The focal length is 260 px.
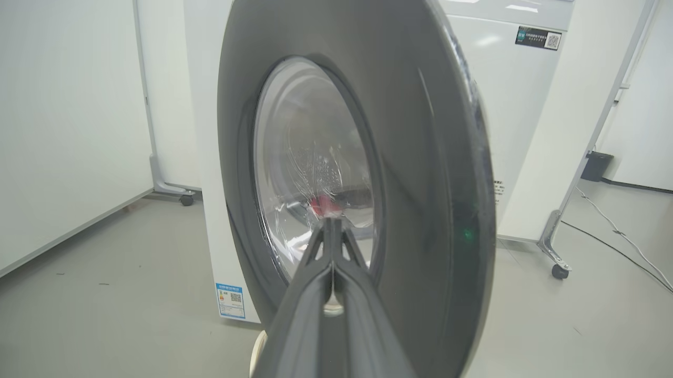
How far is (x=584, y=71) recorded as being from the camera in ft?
2.652

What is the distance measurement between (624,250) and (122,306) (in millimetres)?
2097

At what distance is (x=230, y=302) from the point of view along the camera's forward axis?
61.4cm

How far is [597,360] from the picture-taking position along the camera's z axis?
0.637 metres

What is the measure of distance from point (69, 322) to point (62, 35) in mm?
804

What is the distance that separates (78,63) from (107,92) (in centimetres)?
13.2

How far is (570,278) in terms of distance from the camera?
38.24 inches

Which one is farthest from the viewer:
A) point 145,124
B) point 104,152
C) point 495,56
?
point 145,124

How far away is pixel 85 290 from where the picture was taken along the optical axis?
27.08 inches

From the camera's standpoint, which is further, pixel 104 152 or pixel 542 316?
pixel 104 152

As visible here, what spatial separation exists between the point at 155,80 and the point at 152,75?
0.067ft

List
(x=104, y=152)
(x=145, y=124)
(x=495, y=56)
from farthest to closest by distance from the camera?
(x=145, y=124) → (x=104, y=152) → (x=495, y=56)

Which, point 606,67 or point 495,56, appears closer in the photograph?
point 495,56

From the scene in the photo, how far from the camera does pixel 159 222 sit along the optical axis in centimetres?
104.6

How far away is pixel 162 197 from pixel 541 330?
160.6 cm

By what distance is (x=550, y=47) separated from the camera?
34.6cm

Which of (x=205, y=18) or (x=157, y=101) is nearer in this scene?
(x=205, y=18)

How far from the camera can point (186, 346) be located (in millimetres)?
581

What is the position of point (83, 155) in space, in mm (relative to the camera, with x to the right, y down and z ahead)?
(-867, -161, 844)

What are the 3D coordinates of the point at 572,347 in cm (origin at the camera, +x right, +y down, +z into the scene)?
(64.3, 39.9, 66.9)

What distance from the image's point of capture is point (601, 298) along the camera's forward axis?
0.870 metres

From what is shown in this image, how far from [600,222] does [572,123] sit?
3.649 feet

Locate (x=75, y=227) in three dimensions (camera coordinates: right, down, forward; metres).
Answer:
(-0.902, 0.088, 0.852)
